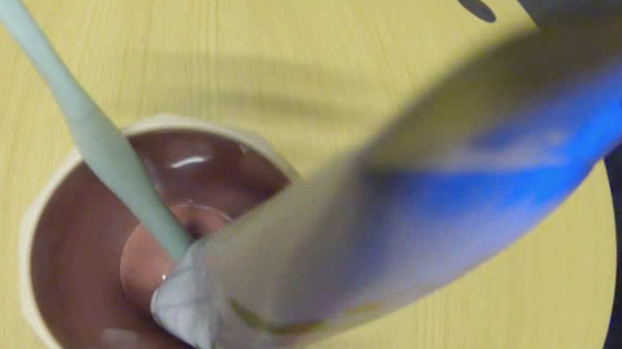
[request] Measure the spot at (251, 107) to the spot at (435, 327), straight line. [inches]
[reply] Roughly 7.8 inches.
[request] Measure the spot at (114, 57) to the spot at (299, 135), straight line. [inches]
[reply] Roughly 5.4 inches.
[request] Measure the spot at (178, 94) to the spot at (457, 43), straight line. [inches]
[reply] Roughly 11.1 inches.
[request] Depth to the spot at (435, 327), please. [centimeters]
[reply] It's about 20.2 centimeters away.
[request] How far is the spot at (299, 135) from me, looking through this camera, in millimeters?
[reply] 217 millimeters or so.
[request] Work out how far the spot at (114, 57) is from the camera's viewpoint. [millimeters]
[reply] Somewhere near 199 millimeters.
